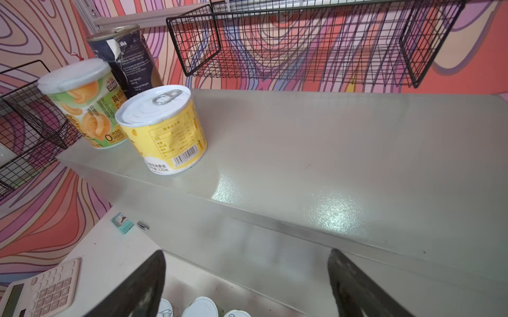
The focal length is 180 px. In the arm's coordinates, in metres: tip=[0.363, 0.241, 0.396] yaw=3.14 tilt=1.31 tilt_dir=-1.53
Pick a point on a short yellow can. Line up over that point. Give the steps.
Short yellow can: pixel (157, 119)
Where the gripper would land: (249, 280)
Error right in the picture: about -0.070 m
Error up in the picture: about 0.102 m
Picture right, in the arm's axes = (cos(yaw), sin(yaw)) = (cos(3.14), sin(3.14)) = (-1.000, 0.002)
Picture up, in the arm's axes = (-sin(yaw), cos(yaw)) = (-0.002, -1.000)
Move = error right * picture right + error up * picture up = -0.070 * (-1.000, 0.002) + 0.102 * (-0.002, -1.000) = (0.070, -0.102) m
New position = tip + move = (0.363, 0.241) + (0.070, -0.102) = (0.433, 0.139) m
Distance to move = sqrt(0.070^2 + (-0.102)^2) = 0.124 m
Lined up before moving (within 0.02 m)? 0.124 >= 0.02, so no
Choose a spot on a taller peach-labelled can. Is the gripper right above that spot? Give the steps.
Taller peach-labelled can: pixel (82, 87)
Where the gripper would land: (249, 280)
Error right in the picture: about -0.175 m
Error up in the picture: about 0.167 m
Picture right, in the arm's axes = (cos(yaw), sin(yaw)) = (cos(3.14), sin(3.14)) = (-1.000, 0.002)
Picture up, in the arm's axes = (-sin(yaw), cos(yaw)) = (-0.002, -1.000)
Move = error right * picture right + error up * picture up = -0.175 * (-1.000, 0.002) + 0.167 * (-0.002, -1.000) = (0.175, -0.167) m
New position = tip + move = (0.363, 0.241) + (0.175, -0.167) = (0.538, 0.074) m
Distance to move = sqrt(0.175^2 + (-0.167)^2) = 0.242 m
Lined up (within 0.02 m)? 0.242 >= 0.02, so no
